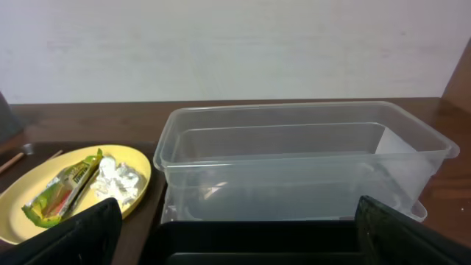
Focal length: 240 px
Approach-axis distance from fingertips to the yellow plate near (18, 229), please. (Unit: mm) 133 mm
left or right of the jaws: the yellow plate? Left
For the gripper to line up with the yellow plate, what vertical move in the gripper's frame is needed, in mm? Down by 151 mm
